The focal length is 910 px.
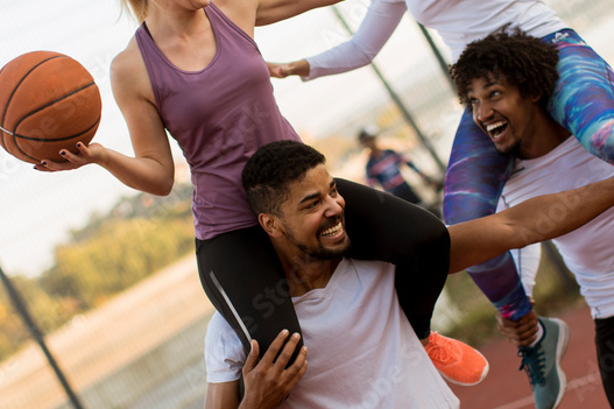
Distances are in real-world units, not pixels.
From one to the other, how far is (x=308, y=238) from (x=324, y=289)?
17 cm

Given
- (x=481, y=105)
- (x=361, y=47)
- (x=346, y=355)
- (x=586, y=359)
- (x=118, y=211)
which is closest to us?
(x=346, y=355)

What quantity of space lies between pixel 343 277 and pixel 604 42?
20.3 ft

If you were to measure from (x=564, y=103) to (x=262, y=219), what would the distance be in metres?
1.00

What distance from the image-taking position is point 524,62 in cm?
278

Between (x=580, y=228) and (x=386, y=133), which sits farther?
(x=386, y=133)

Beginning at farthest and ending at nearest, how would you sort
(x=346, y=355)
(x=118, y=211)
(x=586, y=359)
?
(x=118, y=211)
(x=586, y=359)
(x=346, y=355)

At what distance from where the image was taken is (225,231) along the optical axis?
262cm

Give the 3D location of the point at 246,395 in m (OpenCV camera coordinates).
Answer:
(-0.15, 0.46, 2.21)

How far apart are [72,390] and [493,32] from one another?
547 centimetres

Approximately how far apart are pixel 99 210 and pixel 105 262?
0.64 m

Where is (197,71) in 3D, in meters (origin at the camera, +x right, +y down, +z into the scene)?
(-0.32, -0.39, 2.67)

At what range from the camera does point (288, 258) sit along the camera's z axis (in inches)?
98.6

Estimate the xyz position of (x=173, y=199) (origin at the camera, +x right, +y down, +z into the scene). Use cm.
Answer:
(-124, -5, 848)

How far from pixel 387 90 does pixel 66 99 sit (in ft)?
19.1

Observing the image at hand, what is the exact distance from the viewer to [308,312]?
241cm

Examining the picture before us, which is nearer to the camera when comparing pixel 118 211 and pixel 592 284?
pixel 592 284

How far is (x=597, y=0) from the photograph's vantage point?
25.8ft

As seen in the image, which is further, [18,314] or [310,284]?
[18,314]

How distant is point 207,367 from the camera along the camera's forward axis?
2.43m

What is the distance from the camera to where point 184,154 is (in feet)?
9.04

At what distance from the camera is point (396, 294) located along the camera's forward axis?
2.47m

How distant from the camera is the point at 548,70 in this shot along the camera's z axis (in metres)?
2.81
